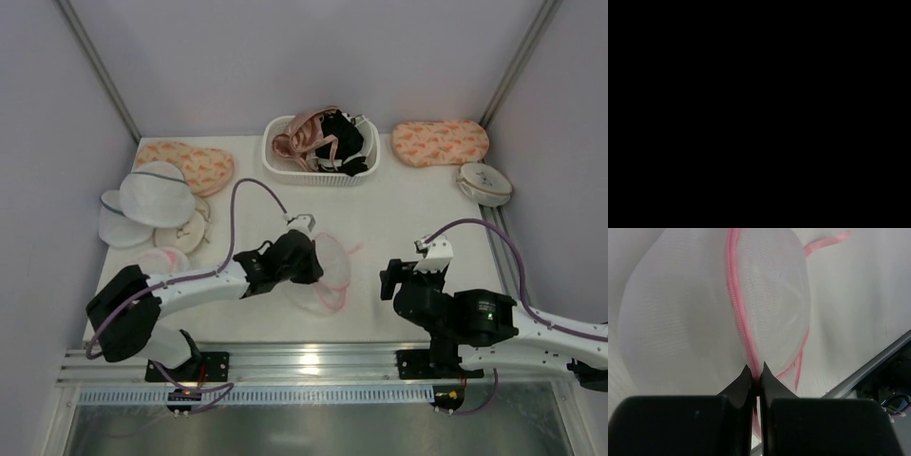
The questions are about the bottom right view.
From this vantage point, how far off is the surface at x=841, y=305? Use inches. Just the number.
10.0
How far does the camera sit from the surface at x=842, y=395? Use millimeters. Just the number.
294
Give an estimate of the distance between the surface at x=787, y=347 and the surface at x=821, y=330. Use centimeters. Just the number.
6.0
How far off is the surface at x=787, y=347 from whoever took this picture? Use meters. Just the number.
0.218
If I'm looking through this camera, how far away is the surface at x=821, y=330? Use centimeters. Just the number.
24.6
